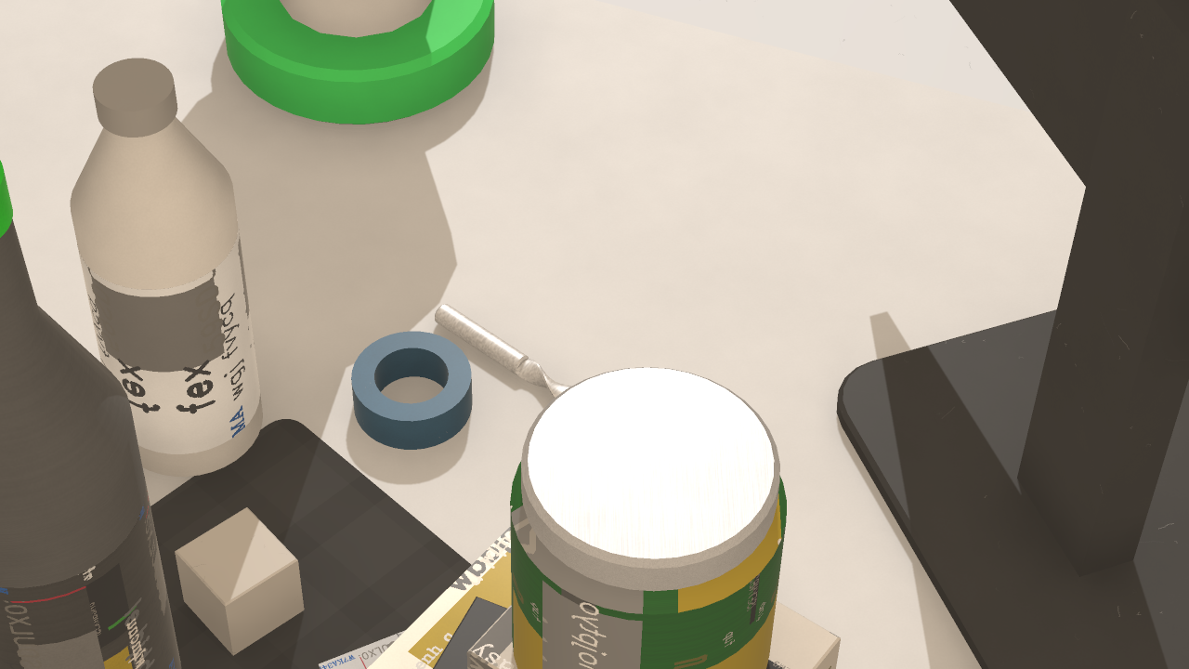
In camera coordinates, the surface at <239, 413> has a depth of 99.9 centimeters.
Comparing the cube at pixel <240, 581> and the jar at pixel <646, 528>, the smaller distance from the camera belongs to the jar.
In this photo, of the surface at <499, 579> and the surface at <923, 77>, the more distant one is the surface at <923, 77>.
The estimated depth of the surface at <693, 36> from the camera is 120.9 centimeters.
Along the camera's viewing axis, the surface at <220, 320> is 95.3 centimeters out.
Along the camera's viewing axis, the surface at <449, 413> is 101.5 centimeters out.
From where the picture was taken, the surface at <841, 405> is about 103.2 centimeters away.
